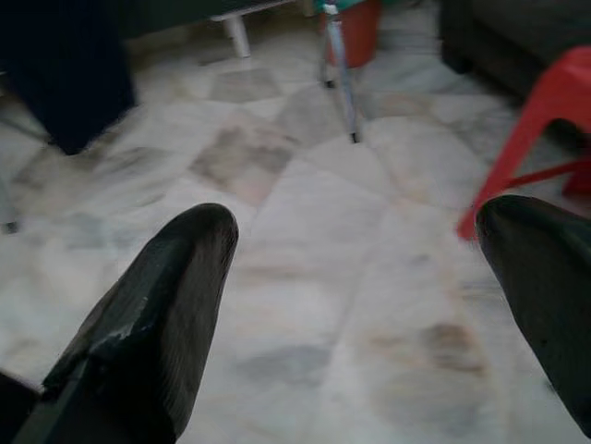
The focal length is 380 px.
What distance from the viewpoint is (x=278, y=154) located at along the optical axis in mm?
1153

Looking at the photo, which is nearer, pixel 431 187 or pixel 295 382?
pixel 295 382

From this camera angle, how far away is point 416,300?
2.657 ft

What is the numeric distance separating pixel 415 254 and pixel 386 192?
0.199 meters

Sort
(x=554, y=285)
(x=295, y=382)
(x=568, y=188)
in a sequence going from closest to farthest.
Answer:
(x=554, y=285), (x=295, y=382), (x=568, y=188)

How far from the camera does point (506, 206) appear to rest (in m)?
0.090

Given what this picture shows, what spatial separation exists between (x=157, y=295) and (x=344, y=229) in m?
0.881

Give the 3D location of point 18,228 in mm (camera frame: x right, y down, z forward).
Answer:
(-821, 34, 1090)

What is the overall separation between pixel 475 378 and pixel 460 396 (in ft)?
0.153

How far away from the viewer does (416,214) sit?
933mm

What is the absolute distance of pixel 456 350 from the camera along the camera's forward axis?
2.485 feet

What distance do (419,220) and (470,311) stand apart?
0.785 ft

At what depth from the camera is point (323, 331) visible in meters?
0.790

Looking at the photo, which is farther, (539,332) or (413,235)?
(413,235)

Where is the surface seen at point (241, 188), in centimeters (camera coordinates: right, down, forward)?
(-16.2, -8.4, 107.6)

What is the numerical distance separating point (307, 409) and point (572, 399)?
71.4cm

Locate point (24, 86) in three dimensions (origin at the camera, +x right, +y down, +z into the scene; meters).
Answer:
(-0.674, -0.322, 0.917)

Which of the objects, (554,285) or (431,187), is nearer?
(554,285)

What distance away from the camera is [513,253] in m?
0.086

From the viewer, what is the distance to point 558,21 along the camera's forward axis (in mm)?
848

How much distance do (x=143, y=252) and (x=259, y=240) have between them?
2.865 feet

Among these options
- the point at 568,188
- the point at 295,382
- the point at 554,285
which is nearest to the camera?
the point at 554,285

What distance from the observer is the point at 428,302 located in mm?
806
